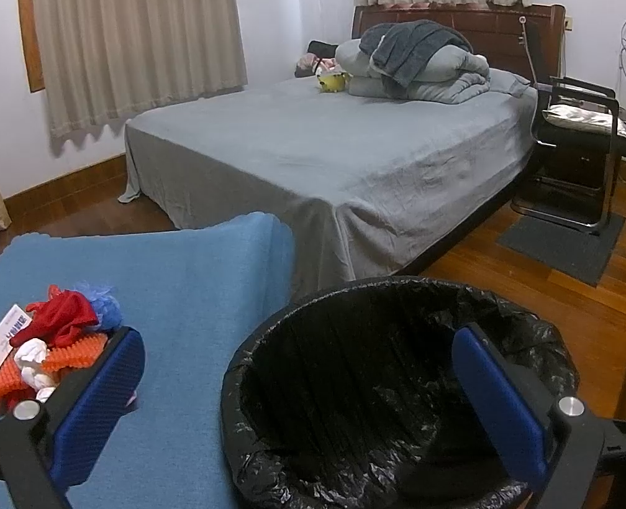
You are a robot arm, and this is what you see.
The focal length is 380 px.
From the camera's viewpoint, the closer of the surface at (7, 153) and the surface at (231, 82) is the surface at (7, 153).
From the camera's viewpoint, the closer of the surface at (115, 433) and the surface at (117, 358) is the surface at (117, 358).
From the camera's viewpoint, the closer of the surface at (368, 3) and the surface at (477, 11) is the surface at (477, 11).
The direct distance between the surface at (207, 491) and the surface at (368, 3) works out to 3.32 m.
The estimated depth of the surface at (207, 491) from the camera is 0.27 m.
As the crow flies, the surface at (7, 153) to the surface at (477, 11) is 3.33 m.
